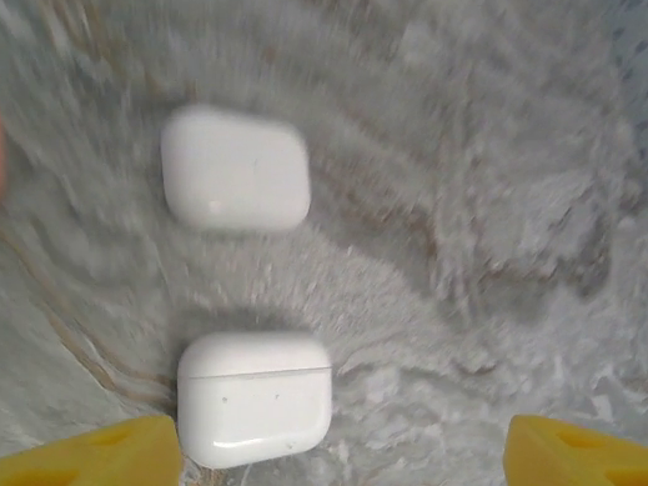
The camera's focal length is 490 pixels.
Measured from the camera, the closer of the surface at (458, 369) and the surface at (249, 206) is the surface at (249, 206).
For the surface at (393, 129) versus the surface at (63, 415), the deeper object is the surface at (393, 129).
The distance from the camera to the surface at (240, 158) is 17.9cm.
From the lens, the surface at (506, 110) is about 35.8cm away.
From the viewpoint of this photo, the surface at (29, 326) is 14.4cm away.
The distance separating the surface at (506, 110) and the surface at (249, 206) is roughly 25.4cm.
